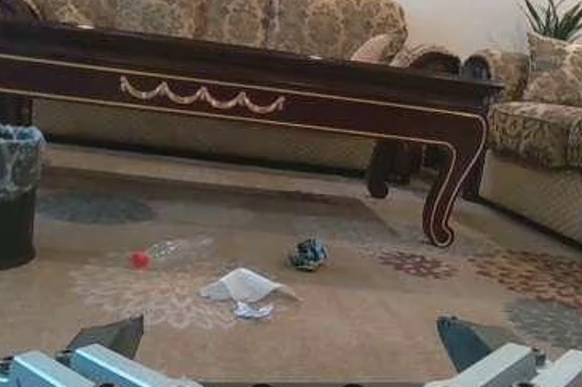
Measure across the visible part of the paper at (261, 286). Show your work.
Physical size ≈ 16.6 cm
Edges: (213, 282), (291, 290)
Size in pixels = √((291 − 213)² + (290 − 282)²) = 78 px
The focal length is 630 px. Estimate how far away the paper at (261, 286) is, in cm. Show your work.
Depth = focal length × physical size ÷ size in pixels = 630 × 16.6 ÷ 78 = 134.1 cm
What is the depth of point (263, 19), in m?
3.508
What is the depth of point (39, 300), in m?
1.134
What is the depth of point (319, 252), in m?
1.506
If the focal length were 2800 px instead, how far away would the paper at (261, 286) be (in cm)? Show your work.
Depth = focal length × physical size ÷ size in pixels = 2800 × 16.6 ÷ 78 = 595.9 cm
